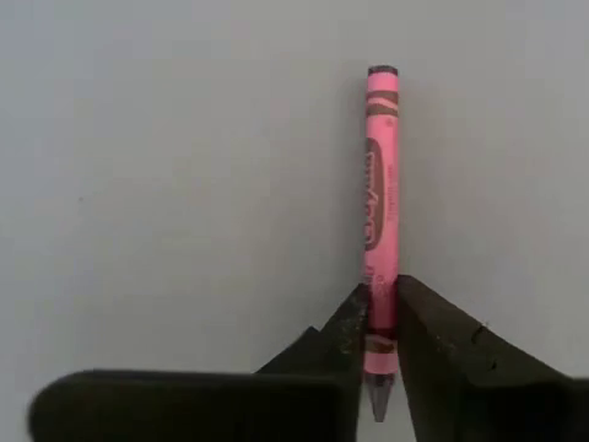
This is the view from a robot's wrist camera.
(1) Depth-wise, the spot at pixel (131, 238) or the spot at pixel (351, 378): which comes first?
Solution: spot at pixel (351, 378)
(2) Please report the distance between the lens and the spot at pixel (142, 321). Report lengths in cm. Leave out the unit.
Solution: 11.1
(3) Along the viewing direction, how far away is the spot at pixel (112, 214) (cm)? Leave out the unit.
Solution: 11.2
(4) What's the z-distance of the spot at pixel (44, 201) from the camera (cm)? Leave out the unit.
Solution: 11.3
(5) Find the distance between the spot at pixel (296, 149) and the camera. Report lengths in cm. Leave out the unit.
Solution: 11.0
